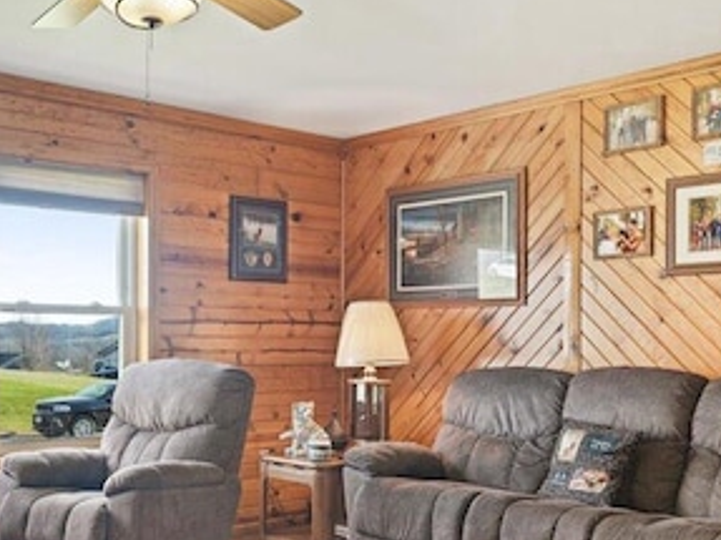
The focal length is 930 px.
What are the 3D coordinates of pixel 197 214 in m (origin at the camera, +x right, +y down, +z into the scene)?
(-0.92, -0.31, 5.17)

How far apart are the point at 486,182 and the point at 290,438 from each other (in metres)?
1.76

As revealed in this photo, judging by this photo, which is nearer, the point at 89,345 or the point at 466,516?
the point at 466,516

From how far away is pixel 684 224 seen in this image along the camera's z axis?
449 centimetres

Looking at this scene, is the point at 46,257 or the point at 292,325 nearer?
the point at 46,257

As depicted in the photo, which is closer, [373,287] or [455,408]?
[455,408]

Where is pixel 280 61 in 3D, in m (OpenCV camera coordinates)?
(-0.38, -0.94, 4.28)

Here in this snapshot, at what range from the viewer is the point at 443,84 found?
4762 millimetres

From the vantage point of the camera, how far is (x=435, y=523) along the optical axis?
12.7 ft

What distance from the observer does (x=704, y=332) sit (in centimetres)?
440

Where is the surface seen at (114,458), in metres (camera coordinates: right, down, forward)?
(-1.15, 0.88, 4.16)

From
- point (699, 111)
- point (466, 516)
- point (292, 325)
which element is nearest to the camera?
point (466, 516)

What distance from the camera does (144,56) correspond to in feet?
13.6

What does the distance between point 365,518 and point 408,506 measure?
256mm

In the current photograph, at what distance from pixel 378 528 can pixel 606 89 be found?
2394mm

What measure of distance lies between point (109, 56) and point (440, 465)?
2445 mm

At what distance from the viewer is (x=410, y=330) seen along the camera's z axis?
5594 mm

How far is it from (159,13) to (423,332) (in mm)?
3156

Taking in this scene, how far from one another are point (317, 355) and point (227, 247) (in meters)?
0.98

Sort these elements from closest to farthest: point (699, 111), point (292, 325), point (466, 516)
1. point (466, 516)
2. point (699, 111)
3. point (292, 325)

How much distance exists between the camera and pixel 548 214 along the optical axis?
5.00 m

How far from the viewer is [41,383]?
4.54 meters

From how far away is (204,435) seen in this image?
155 inches
